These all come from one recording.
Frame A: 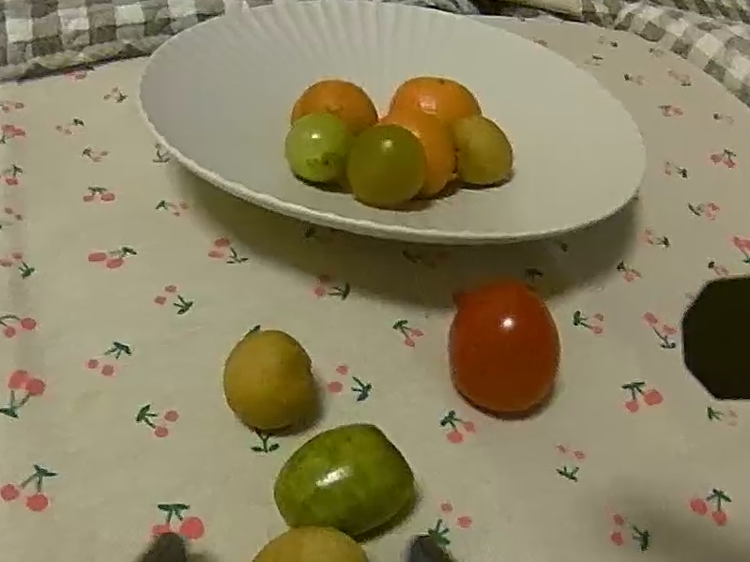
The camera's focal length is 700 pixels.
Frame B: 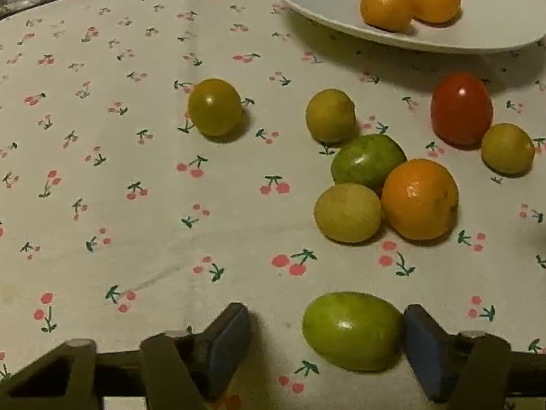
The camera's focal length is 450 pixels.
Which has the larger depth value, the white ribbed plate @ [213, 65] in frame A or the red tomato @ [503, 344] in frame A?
The white ribbed plate

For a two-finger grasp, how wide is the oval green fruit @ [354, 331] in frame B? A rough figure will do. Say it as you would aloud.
Three centimetres

